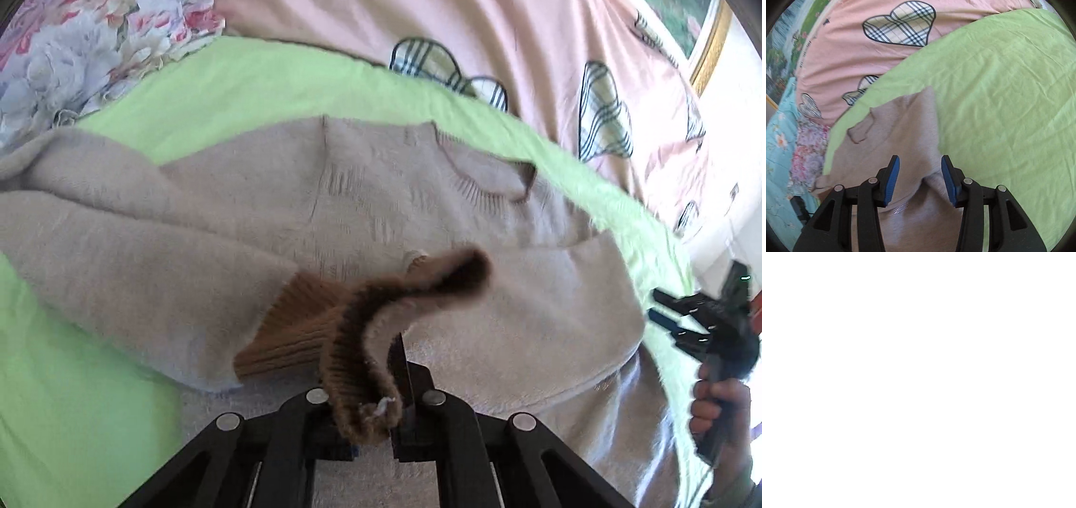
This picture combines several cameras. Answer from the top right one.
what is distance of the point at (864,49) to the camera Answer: 0.28m
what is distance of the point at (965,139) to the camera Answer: 0.16m
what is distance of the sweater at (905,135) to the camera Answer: 0.21m
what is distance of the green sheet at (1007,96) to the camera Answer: 0.14m
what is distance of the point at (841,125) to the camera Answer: 0.45m
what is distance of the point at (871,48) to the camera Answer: 0.28m
